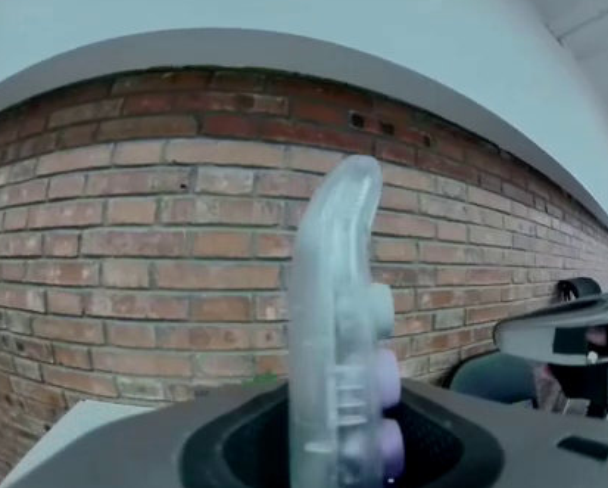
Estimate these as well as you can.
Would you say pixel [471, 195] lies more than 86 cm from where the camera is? No
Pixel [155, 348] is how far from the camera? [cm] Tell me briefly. The distance between the lens and pixel [155, 348] is 36.2 cm.
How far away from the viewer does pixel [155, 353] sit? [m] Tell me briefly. From the lens, pixel [155, 353] is about 0.361 m away.
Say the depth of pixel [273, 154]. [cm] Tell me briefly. Pixel [273, 154] is at a depth of 42.4 cm.
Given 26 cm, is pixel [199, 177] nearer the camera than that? No
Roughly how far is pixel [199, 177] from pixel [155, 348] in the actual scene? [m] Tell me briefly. Measured in 3D, the distance from pixel [199, 177] to pixel [155, 348] is 0.329 m.
